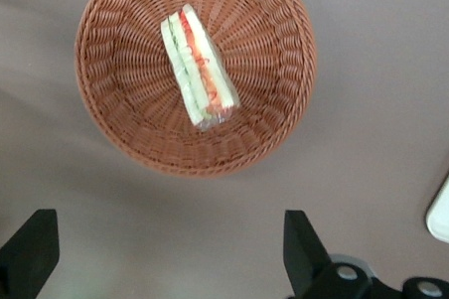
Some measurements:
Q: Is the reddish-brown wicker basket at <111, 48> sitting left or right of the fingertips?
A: left
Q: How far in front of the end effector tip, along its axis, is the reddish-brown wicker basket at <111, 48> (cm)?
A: 35.8
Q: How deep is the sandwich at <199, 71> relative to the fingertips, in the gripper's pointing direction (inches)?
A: 10.6
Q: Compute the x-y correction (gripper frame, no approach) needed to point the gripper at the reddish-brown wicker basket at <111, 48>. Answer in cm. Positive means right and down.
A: (-10.6, -5.3)
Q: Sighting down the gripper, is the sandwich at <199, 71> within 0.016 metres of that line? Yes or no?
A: no
